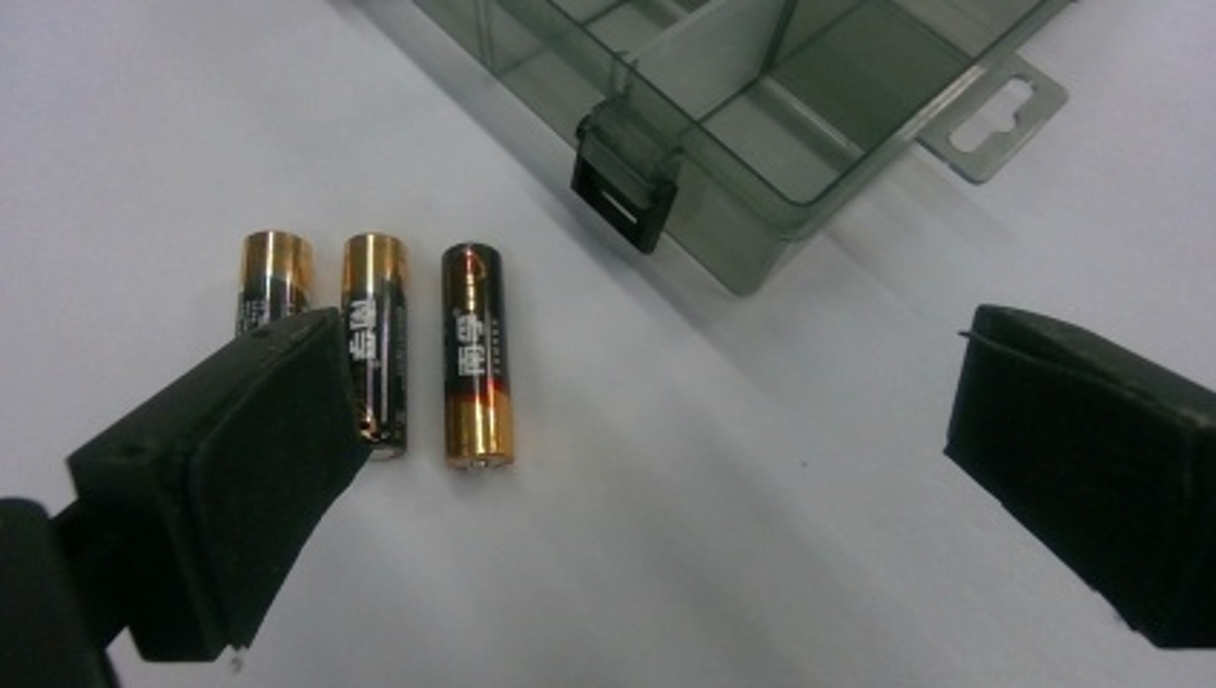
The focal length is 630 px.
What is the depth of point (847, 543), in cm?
13.4
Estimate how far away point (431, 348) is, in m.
0.143
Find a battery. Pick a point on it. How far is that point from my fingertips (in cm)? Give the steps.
Where the fingertips would meet: at (656, 380), depth ≈ 11.2 cm
Battery: at (480, 431), depth ≈ 12.5 cm
Ahead = object depth - fingertip depth = 12.5 - 11.2 = 1.3 cm
Right of the fingertips ≈ -3.4 cm
Down from the fingertips ≈ 1.1 cm
Total distance = √(ahead² + right² + down²) = √(1.3² + (-3.4)² + 1.1²) = 3.8 cm
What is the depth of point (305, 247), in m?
0.141
